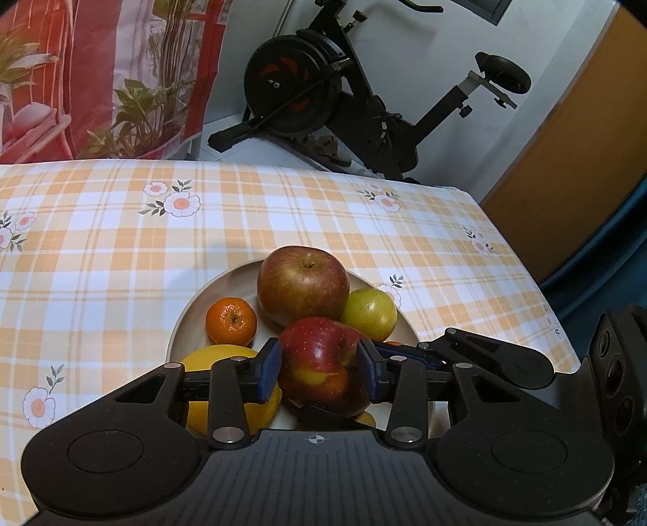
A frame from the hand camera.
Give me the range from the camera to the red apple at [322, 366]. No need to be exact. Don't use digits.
one hundred forty-two millimetres
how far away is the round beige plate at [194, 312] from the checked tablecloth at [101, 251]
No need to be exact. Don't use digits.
one hundred seventeen millimetres
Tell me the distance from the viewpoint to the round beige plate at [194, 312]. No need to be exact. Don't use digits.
one hundred ninety-two millimetres
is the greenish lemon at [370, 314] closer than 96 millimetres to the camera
no
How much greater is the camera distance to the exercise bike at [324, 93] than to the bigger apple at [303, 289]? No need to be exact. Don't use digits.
eight hundred forty-nine millimetres
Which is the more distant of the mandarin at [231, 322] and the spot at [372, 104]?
the spot at [372, 104]
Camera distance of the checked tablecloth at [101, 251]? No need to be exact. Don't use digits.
two hundred fifteen millimetres
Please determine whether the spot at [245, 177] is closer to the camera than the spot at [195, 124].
yes
